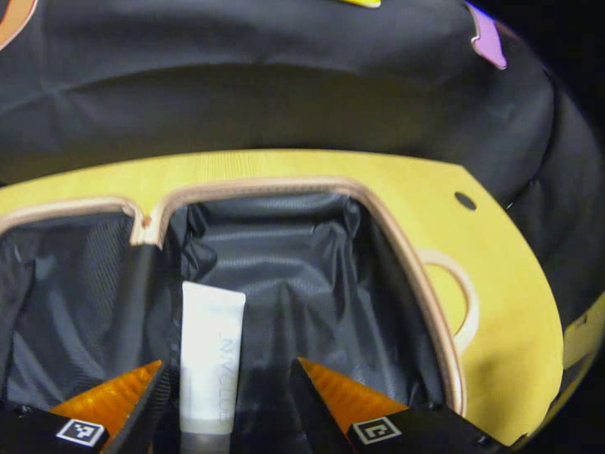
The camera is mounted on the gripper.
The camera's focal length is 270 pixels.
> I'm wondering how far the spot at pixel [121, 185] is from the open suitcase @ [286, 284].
Roughly 28.0 cm.
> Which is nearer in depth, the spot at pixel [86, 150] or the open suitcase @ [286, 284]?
The open suitcase @ [286, 284].
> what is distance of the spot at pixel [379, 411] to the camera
Roughly 8.0 cm.
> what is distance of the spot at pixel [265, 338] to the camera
Roughly 19.8 cm.
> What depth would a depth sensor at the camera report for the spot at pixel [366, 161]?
Roughly 44.0 cm.
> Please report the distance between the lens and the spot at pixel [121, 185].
Roughly 30.5 cm.
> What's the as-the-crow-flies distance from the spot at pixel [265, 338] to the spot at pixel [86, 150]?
Roughly 40.1 cm.
